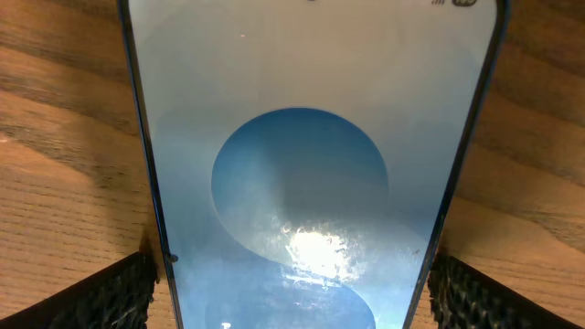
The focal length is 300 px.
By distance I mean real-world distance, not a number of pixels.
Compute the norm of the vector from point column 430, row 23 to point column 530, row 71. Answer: Close to 2.8 cm.
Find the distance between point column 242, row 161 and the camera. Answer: About 7.7 cm from the camera.
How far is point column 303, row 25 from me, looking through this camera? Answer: Maybe 6.4 cm.
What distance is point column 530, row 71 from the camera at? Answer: It's roughly 7.0 cm from the lens.
